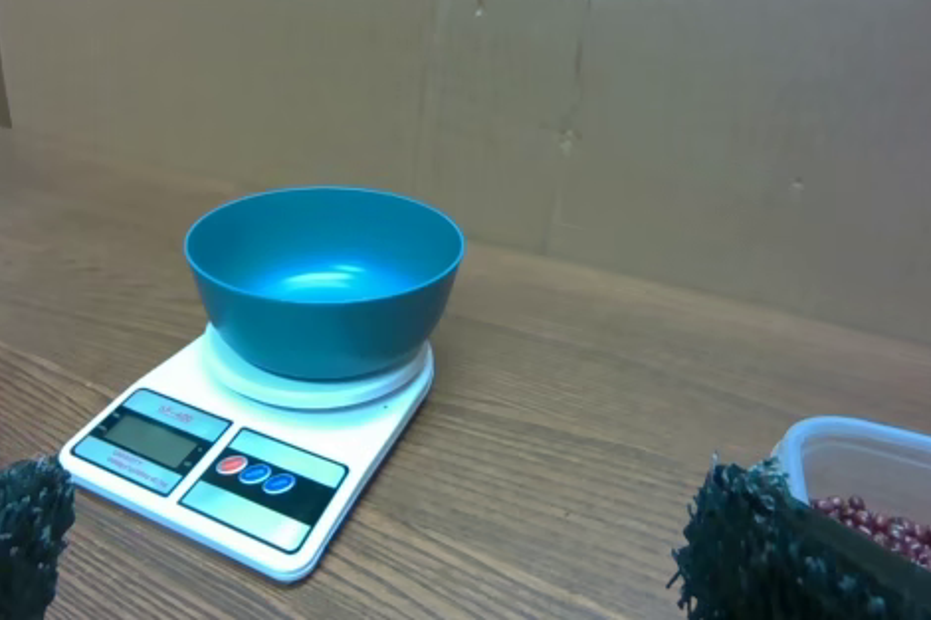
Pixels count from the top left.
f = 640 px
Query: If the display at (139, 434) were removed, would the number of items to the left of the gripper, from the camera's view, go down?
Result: yes
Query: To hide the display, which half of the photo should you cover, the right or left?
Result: left
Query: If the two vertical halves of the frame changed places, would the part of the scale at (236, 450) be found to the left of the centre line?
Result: no
